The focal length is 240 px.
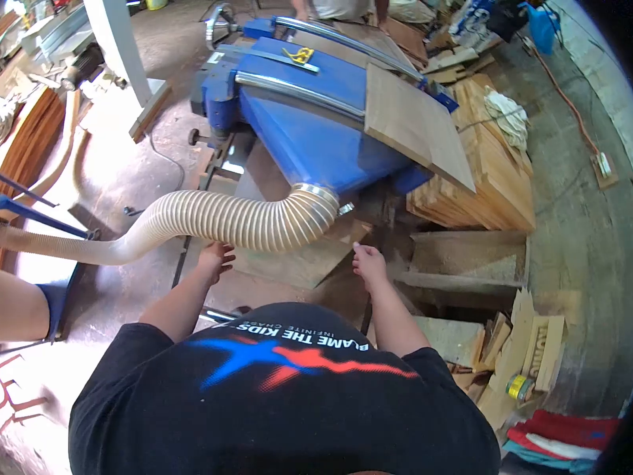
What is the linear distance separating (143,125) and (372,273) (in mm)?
1734

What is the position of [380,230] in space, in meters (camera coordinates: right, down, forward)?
(0.468, -0.054, 1.735)

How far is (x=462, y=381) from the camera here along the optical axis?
2.790 feet

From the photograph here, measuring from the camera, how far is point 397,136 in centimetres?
48.0

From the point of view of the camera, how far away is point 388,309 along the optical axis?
0.49 meters

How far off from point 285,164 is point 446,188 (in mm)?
943

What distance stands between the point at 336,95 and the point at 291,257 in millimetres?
838

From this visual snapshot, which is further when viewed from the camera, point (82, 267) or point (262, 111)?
point (82, 267)

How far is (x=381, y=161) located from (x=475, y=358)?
3.049 ft

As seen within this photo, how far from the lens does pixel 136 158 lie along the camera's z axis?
127.9 cm

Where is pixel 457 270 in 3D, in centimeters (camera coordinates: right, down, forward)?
(93.7, 20.3, 140.5)

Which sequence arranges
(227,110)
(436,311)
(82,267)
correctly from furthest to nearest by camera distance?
(436,311), (82,267), (227,110)

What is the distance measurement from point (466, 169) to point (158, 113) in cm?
193.8

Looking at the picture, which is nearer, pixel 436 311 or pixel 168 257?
pixel 168 257

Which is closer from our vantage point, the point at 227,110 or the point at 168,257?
the point at 227,110

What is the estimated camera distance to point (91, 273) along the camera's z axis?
1010 mm

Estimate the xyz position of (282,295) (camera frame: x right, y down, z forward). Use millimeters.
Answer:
(-202, 351, 1437)

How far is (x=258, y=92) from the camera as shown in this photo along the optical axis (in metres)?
0.50

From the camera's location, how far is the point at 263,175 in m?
0.64

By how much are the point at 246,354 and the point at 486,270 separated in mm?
1558

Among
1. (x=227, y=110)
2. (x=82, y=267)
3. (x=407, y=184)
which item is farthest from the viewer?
(x=82, y=267)

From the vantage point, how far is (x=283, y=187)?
0.65 metres

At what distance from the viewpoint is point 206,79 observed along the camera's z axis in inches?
20.69
